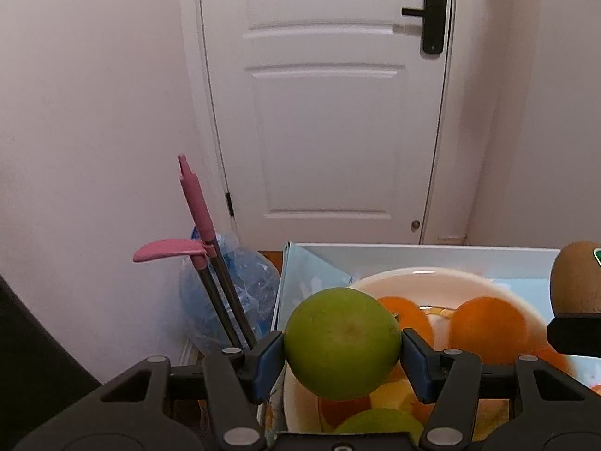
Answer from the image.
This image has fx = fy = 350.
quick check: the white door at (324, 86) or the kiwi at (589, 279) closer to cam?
The kiwi
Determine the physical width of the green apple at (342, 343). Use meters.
0.048 m
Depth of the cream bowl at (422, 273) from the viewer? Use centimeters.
27.0 cm
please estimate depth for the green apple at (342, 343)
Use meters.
0.128 m
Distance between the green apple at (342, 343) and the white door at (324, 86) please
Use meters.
1.038 m
